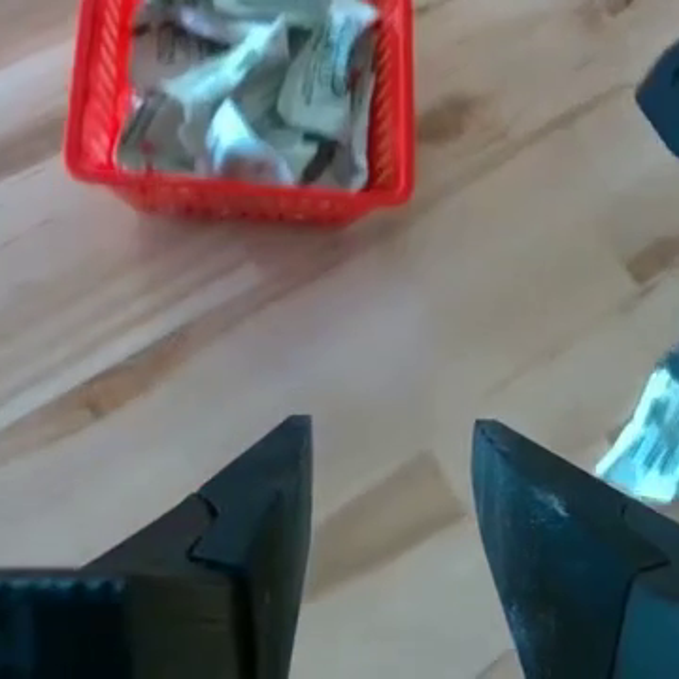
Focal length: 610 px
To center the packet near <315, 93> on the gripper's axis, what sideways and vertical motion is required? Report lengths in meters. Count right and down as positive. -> -0.021, -0.066
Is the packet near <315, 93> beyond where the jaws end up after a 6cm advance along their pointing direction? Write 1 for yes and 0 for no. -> 1
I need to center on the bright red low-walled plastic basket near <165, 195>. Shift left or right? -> left
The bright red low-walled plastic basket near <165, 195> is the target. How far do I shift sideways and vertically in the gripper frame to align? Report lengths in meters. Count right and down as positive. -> -0.073, -0.032
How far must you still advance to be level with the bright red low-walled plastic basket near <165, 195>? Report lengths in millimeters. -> 122
